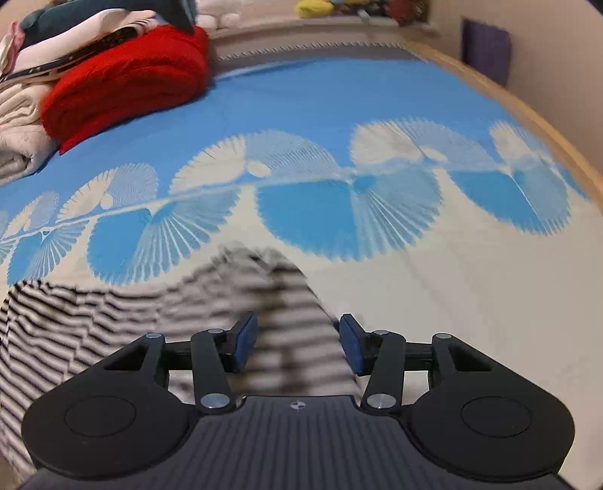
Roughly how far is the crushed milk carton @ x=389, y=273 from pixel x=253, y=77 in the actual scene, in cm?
No crushed milk carton in view.
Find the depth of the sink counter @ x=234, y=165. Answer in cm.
No sink counter in this image.
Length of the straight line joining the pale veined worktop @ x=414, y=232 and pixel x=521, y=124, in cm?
Can't see any pale veined worktop.
